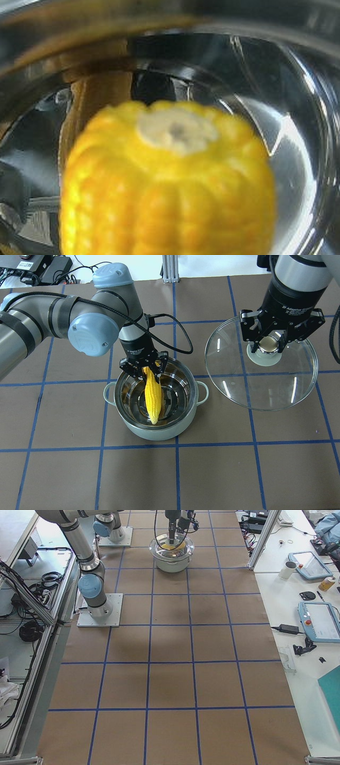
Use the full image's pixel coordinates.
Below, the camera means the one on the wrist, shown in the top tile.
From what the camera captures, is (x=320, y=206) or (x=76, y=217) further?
(x=320, y=206)

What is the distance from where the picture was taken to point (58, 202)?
0.25 meters

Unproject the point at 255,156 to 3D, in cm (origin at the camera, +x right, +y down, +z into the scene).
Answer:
(1.8, 0.6, 12.1)

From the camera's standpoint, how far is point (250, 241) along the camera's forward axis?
117 mm

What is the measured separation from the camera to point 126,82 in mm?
213

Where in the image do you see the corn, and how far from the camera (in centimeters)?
[168, 214], 10.8 centimeters

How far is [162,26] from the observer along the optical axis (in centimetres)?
13.1

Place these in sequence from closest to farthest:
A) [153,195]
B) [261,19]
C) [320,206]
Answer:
[153,195]
[261,19]
[320,206]

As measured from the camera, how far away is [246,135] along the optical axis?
12.5 cm

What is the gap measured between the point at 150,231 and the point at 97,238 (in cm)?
1.2

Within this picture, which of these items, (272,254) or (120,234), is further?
(272,254)

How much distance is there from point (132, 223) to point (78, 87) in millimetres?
105

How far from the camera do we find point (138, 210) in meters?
0.11

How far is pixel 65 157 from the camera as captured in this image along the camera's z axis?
23.2 centimetres

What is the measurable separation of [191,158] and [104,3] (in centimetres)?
4.0

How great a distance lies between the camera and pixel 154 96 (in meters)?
0.23

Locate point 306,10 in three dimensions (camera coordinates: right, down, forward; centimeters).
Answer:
(3.2, -2.8, 13.2)

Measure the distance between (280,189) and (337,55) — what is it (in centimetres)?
11.6
